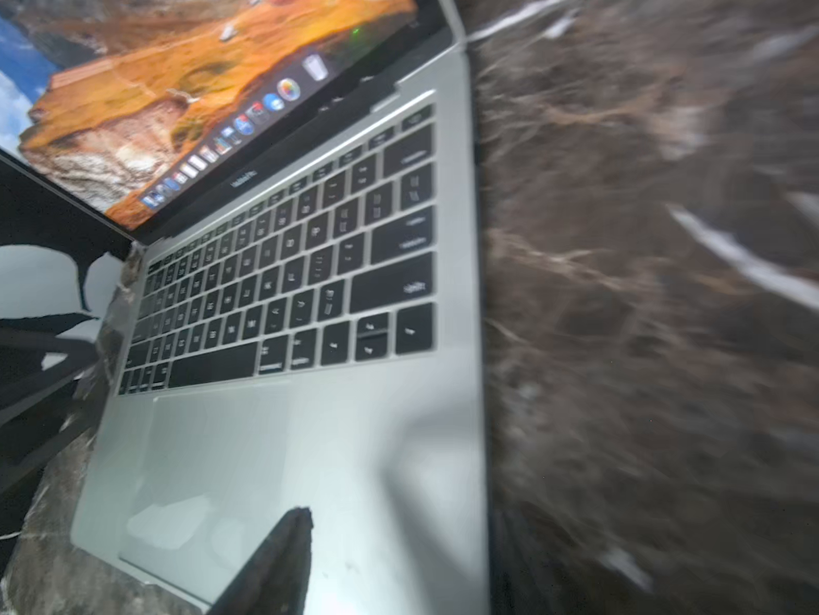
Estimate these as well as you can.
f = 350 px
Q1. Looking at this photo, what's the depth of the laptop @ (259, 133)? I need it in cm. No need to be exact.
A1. 20

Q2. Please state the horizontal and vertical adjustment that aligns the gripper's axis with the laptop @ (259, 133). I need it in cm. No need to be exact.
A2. left: 8 and up: 9

